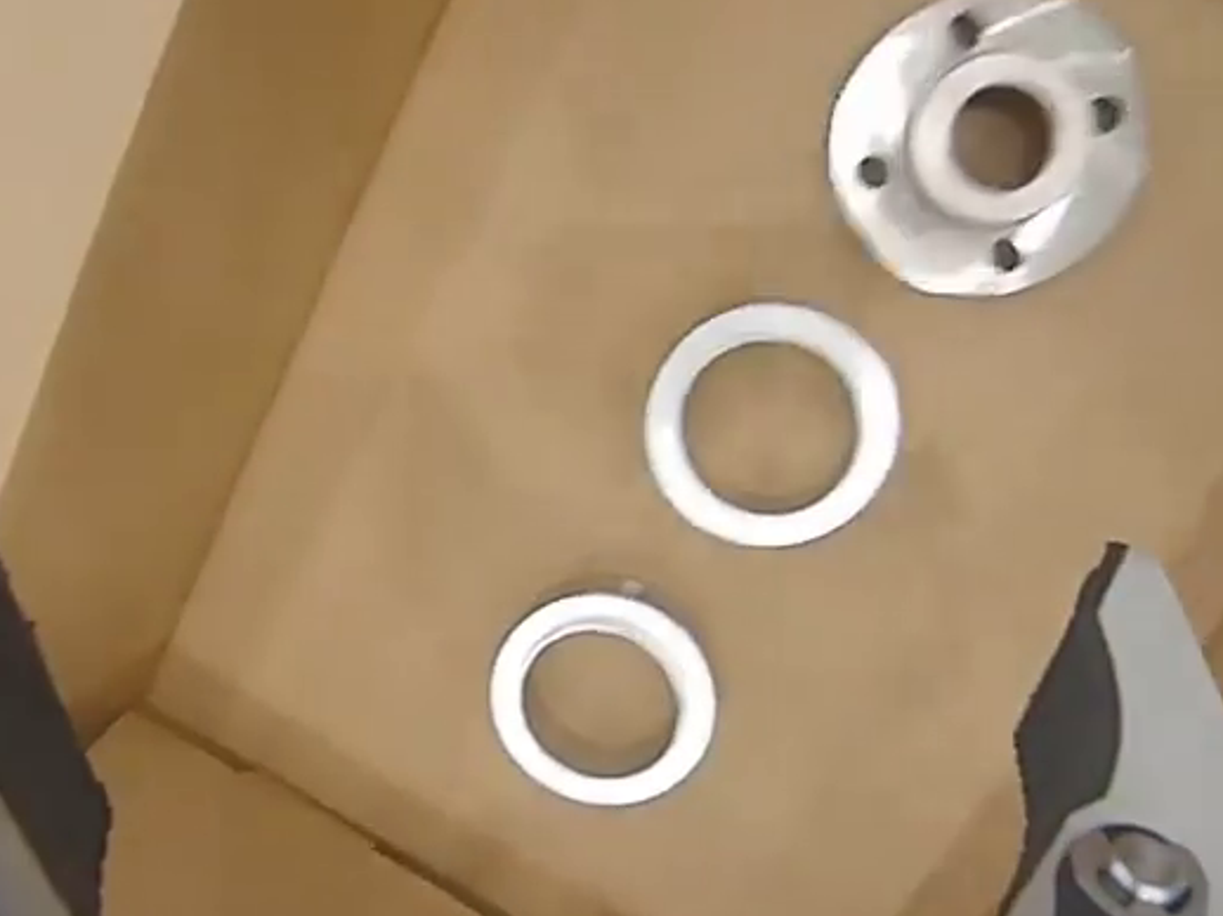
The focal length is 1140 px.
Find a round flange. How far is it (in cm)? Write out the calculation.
Pixel: (952, 232)
Endpoints: (827, 141), (1146, 141)
Apparent span = 1146 − 827 = 319 px
Real span ≈ 5.7 cm
Depth = focal length × real span / apparent span = 1140 × 5.7 / 319 = 20.4 cm
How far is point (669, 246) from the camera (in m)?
0.235
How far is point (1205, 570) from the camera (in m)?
0.224
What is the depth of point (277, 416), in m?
0.265
